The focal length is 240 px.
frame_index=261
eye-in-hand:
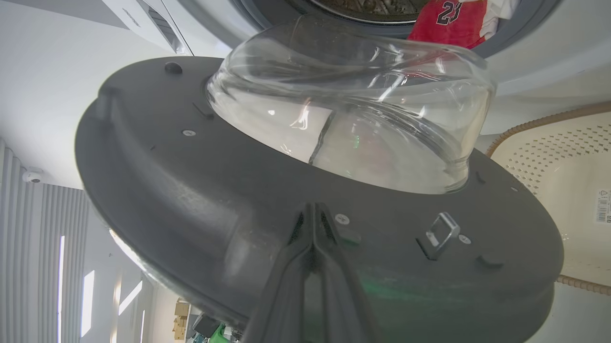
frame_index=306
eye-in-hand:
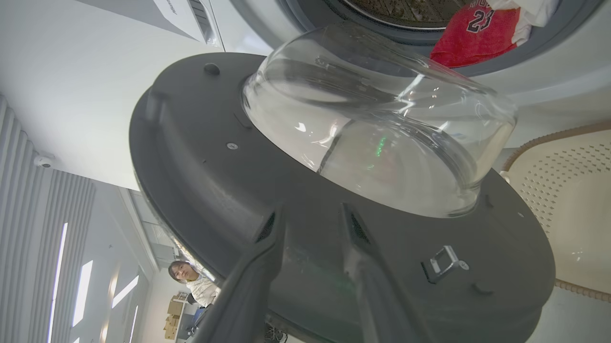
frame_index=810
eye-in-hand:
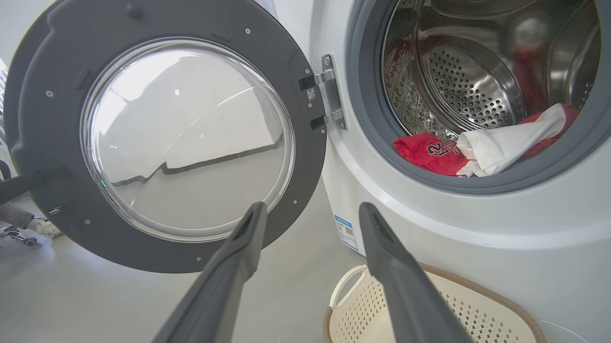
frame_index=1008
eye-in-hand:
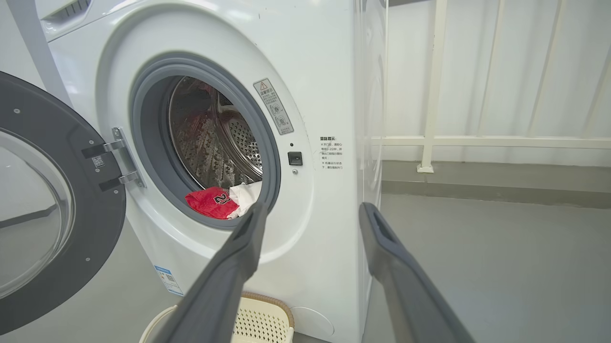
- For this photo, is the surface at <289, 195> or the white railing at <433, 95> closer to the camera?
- The surface at <289, 195>.
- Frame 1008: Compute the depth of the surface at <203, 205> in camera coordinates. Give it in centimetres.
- Approx. 50.5 cm.
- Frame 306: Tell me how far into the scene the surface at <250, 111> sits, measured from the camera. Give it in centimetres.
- Approx. 13.9 cm.
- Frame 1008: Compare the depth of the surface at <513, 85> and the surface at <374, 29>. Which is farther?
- The surface at <513, 85>.
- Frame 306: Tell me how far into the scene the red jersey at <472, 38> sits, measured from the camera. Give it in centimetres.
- Approx. 31.6 cm.
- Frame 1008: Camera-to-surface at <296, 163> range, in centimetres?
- Approx. 34.6 cm.
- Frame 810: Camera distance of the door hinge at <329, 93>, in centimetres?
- Approx. 41.7 cm.
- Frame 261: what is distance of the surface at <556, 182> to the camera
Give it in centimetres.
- Approx. 40.0 cm.
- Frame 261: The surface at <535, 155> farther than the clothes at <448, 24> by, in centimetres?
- Approx. 9.9 cm.
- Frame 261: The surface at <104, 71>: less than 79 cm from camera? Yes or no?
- No.
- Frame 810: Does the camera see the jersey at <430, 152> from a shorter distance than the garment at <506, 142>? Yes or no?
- No.
